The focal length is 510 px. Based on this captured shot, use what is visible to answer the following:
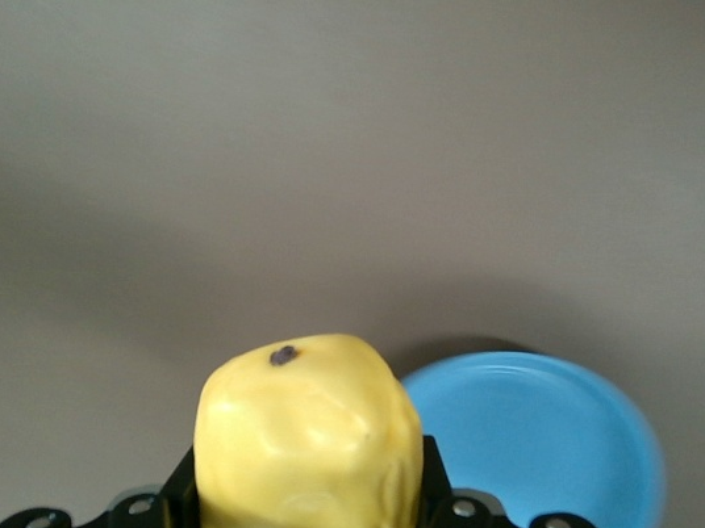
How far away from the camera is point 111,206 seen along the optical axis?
339 millimetres

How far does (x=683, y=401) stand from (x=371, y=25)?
0.31m

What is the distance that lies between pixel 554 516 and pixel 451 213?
0.23 meters

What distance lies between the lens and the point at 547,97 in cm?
30.6

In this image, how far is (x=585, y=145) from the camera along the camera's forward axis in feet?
1.01

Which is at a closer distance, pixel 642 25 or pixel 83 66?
pixel 642 25

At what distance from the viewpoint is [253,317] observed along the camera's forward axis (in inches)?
13.54

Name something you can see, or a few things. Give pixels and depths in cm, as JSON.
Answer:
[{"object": "yellow potato", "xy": [307, 462], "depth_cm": 11.0}]

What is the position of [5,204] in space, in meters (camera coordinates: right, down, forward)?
(-0.236, -0.041, 0.345)

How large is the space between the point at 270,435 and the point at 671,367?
312mm

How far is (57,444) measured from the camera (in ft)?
1.22

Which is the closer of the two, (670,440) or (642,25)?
(642,25)

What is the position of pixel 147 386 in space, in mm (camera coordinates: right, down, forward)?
(-146, 88, 359)

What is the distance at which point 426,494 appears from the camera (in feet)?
0.40

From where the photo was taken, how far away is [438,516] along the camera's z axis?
110 millimetres

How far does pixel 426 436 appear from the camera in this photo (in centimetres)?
14.7

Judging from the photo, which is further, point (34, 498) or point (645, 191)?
point (34, 498)

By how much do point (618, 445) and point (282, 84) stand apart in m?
0.31
